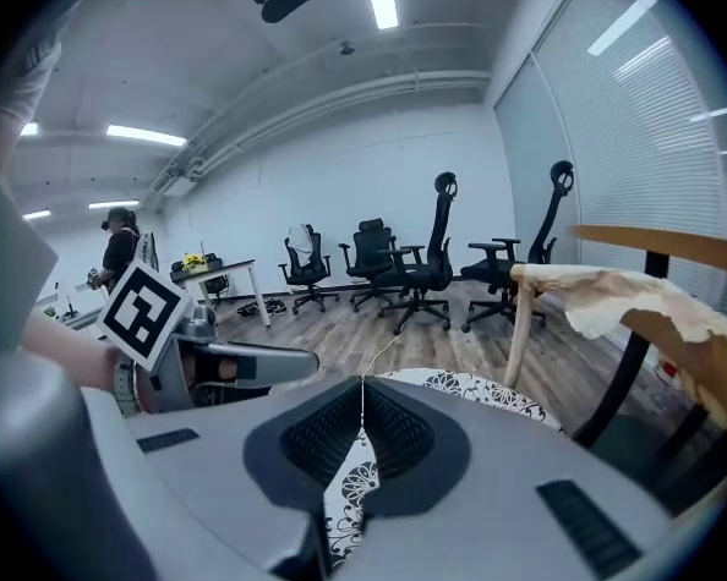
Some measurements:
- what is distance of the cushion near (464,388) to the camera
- I'd say 0.298 m.
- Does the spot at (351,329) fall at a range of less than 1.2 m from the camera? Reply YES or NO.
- NO
